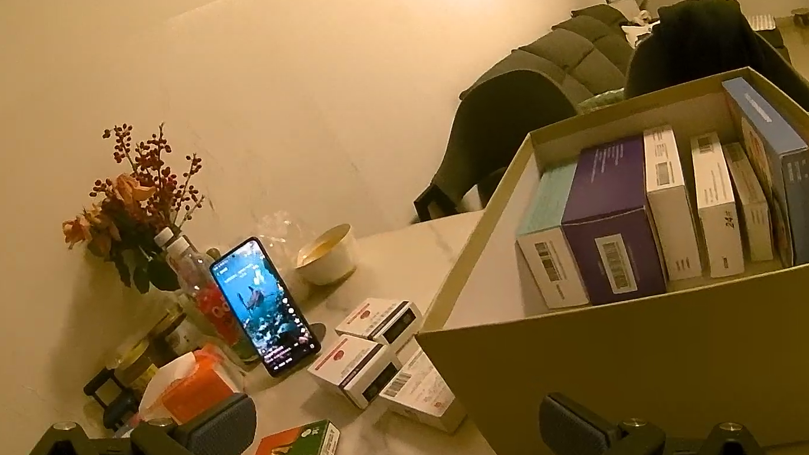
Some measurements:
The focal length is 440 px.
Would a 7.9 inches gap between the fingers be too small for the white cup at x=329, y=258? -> no
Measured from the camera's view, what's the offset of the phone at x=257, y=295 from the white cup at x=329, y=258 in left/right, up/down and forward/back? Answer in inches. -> left: 2.7, down: 2.1 and back: 5.3
